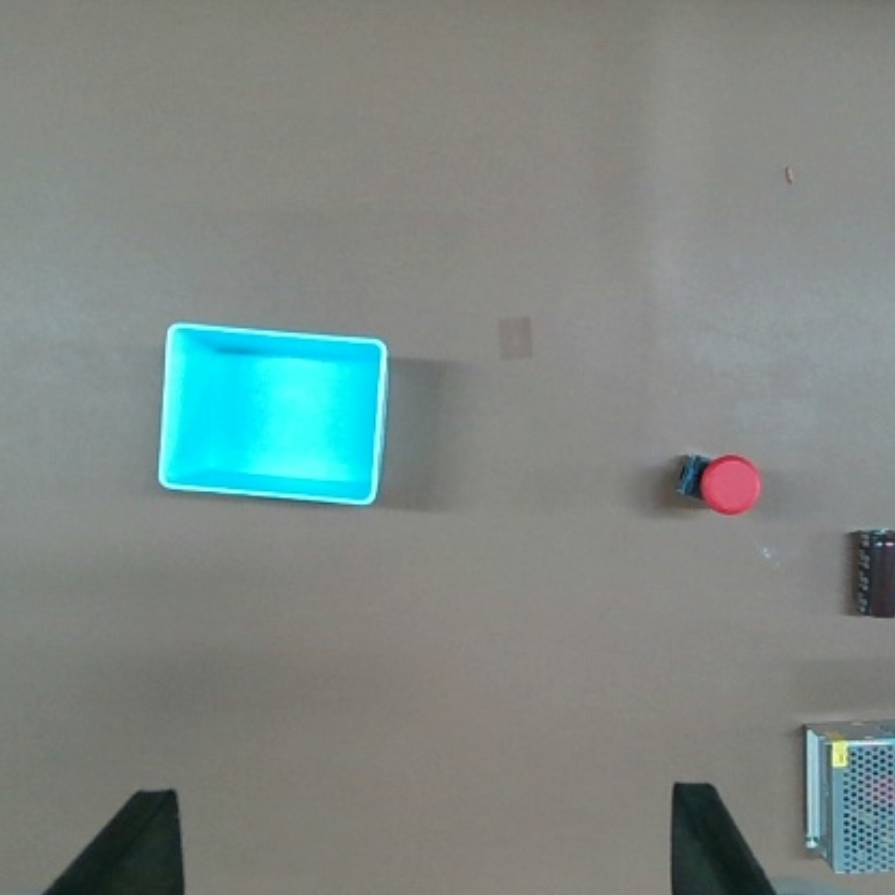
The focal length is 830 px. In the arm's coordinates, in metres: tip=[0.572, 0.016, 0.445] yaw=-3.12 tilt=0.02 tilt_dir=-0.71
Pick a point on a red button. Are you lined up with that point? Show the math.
Red button: at (728, 486)
Spot straight below the gripper: (480, 532)
Error right in the picture: about 0.162 m
Error up in the picture: about 0.036 m
Picture right, in the arm's axes = (cos(yaw), sin(yaw)) = (cos(-3.12), sin(-3.12)) = (-1.000, -0.022)
Picture up, in the arm's axes = (-sin(yaw), cos(yaw)) = (0.022, -1.000)
Move = error right * picture right + error up * picture up = 0.162 * (-1.000, -0.022) + 0.036 * (0.022, -1.000) = (-0.161, -0.040) m
Goal = tip + move = (0.572, 0.016) + (-0.161, -0.040) = (0.411, -0.024) m
Length of the move = sqrt((-0.161)^2 + (-0.040)^2) = 0.166 m
Lined up (within 0.02 m)? 0.166 >= 0.02, so no
